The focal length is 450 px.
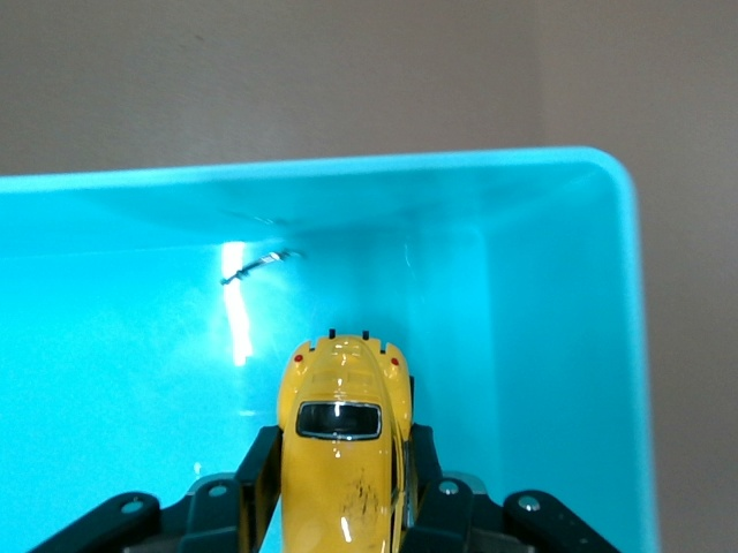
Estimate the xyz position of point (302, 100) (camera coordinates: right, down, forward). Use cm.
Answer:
(-3.3, -8.5, 21.0)

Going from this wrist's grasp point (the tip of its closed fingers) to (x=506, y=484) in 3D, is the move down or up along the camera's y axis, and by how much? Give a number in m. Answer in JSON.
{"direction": "down", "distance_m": 0.037}

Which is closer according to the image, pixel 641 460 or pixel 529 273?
pixel 641 460

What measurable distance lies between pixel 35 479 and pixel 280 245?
0.507ft

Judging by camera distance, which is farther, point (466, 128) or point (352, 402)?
point (466, 128)

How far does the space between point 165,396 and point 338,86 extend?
166 millimetres

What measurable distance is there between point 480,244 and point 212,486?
0.156 meters

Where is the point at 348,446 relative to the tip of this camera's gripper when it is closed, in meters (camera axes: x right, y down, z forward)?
(0.003, -0.013, -0.030)

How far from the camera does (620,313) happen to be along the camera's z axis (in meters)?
0.137

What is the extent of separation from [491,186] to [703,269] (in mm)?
152

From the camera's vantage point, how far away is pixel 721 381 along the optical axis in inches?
9.01

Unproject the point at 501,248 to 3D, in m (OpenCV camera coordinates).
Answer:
(0.059, -0.015, 0.207)

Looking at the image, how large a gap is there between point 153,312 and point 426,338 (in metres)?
0.127

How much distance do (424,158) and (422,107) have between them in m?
0.101

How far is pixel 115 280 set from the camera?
0.662 feet

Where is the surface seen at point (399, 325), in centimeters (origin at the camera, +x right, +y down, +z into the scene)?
(1.3, 2.1, 21.3)

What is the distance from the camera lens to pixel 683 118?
0.742 ft

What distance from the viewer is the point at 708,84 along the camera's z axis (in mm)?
227

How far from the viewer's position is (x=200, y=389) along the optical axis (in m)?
0.205

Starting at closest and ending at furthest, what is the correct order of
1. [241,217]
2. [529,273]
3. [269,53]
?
[241,217] → [529,273] → [269,53]

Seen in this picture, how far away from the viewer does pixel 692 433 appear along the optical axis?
228mm

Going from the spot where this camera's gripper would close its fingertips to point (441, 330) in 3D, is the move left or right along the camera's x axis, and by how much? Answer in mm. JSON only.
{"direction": "right", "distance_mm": 43}

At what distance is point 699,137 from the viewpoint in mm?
227

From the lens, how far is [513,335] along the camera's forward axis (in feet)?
0.661

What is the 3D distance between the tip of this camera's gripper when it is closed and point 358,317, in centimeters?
6.5

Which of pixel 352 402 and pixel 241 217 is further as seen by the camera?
pixel 241 217

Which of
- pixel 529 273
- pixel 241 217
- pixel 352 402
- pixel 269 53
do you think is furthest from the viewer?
pixel 269 53
